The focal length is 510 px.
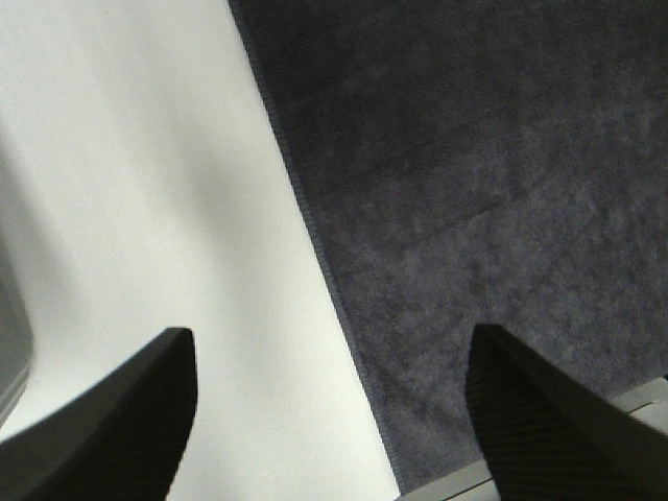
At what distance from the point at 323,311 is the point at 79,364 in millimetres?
150

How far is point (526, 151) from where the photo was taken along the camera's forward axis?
338mm

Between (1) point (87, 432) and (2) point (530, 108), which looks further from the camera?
(2) point (530, 108)

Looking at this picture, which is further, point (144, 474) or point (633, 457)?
point (144, 474)

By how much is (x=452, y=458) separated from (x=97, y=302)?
26.0 centimetres

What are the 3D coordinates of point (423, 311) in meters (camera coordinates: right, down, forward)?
(0.061, 0.056, 0.344)

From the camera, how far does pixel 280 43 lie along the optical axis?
30.1 cm

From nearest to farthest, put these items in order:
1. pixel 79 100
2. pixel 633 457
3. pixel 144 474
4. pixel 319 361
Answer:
pixel 633 457, pixel 144 474, pixel 79 100, pixel 319 361

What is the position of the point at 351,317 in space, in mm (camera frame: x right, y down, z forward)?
(13, 59, 336)

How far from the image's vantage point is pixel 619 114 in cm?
34.5

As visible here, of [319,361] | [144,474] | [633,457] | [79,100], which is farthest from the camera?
[319,361]

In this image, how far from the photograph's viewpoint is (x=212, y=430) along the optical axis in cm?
33.3

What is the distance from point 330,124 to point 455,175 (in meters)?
0.088

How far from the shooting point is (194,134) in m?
0.302

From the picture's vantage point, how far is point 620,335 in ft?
1.230

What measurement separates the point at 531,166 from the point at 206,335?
23.6 cm

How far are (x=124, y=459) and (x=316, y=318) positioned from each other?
253 mm

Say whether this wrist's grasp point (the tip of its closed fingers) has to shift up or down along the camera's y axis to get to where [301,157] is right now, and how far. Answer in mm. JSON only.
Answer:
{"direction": "up", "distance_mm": 75}

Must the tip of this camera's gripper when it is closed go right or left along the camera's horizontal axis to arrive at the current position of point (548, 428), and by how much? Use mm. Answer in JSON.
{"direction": "right", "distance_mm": 35}

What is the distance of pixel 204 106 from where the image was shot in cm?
30.0

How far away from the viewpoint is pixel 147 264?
30.9cm

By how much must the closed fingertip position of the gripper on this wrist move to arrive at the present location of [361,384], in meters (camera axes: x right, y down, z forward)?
(0.020, 0.073, 0.224)

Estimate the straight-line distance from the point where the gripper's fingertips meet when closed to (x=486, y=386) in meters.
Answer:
0.035

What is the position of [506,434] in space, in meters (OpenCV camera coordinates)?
(0.034, 0.040, 0.100)

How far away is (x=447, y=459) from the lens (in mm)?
365

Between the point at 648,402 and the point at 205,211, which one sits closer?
the point at 205,211

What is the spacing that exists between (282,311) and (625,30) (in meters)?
0.286
